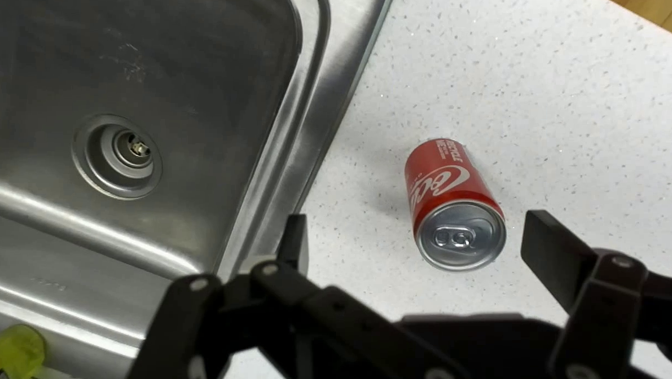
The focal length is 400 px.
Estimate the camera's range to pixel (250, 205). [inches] Around 15 inches
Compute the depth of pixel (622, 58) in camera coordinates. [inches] Around 12 inches
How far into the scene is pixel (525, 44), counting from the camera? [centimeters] Around 30 centimeters
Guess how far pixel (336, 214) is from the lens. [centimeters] Around 37 centimeters
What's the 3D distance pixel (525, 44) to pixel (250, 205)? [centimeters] Around 26 centimeters
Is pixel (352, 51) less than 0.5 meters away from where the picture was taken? Yep
